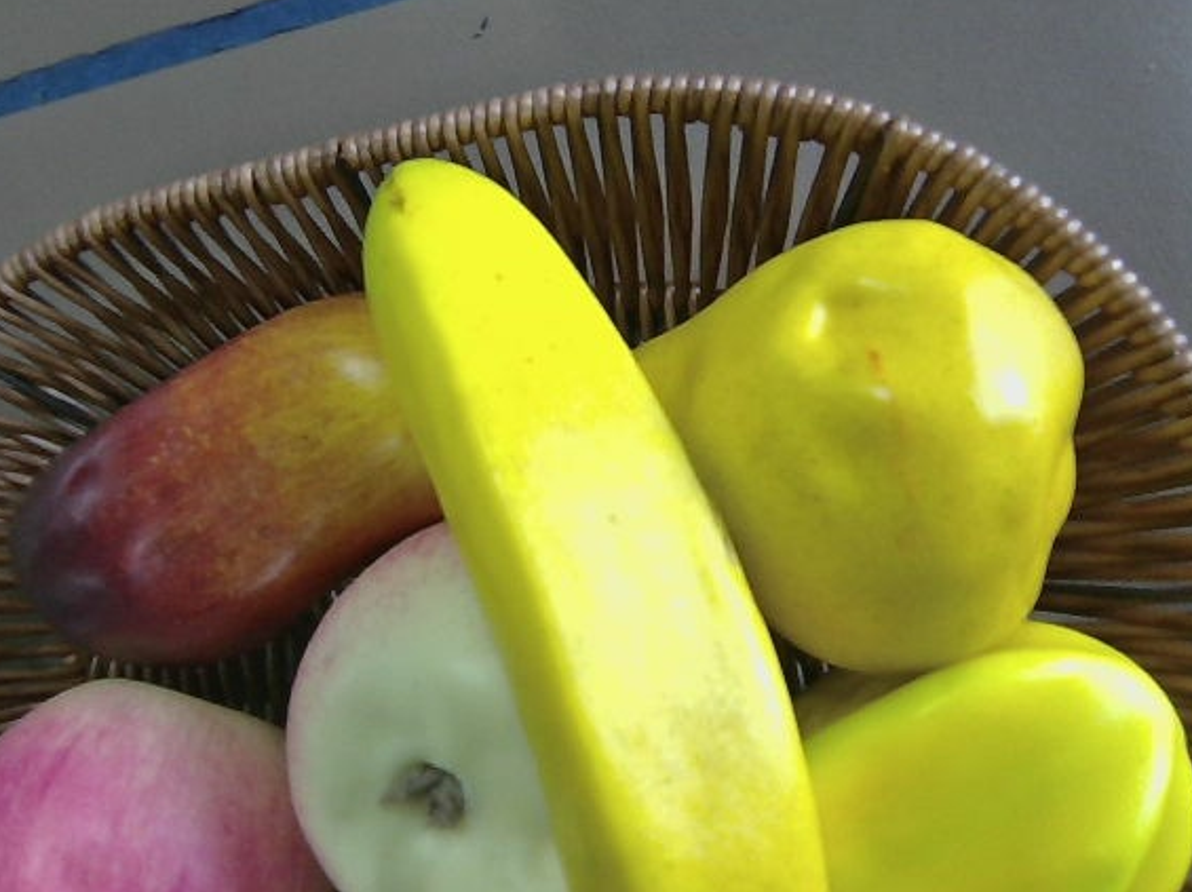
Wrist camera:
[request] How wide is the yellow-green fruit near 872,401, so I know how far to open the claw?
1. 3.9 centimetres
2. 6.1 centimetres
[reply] 2. 6.1 centimetres
